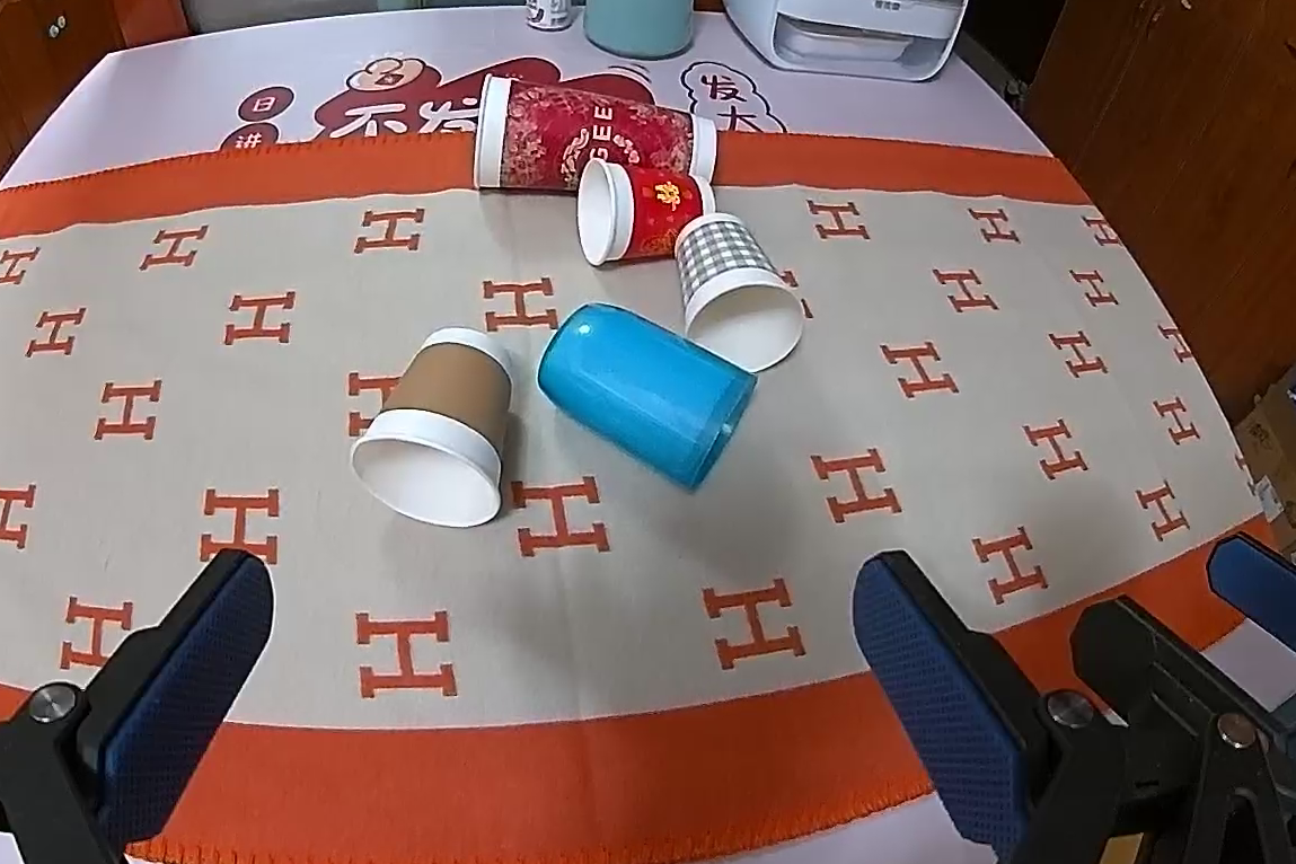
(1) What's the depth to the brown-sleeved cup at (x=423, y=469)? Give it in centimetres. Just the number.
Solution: 38
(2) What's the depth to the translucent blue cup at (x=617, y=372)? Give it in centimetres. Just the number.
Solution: 36
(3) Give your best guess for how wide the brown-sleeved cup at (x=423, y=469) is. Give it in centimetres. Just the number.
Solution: 6
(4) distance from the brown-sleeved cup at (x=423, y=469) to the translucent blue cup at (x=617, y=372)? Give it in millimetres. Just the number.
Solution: 121
